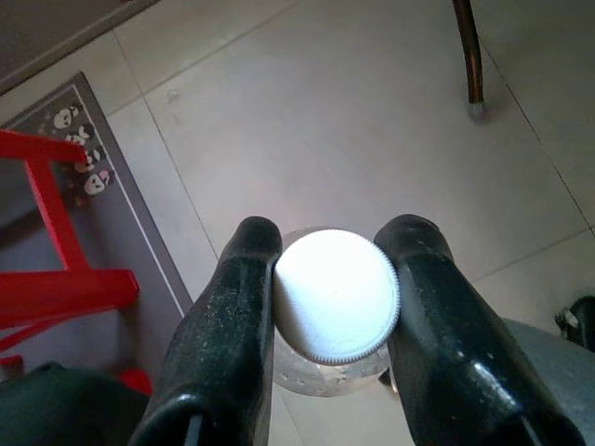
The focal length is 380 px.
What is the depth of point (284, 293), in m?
0.076
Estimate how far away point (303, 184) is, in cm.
65.6
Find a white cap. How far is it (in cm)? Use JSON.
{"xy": [336, 292], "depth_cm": 7.5}
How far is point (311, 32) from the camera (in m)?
0.676
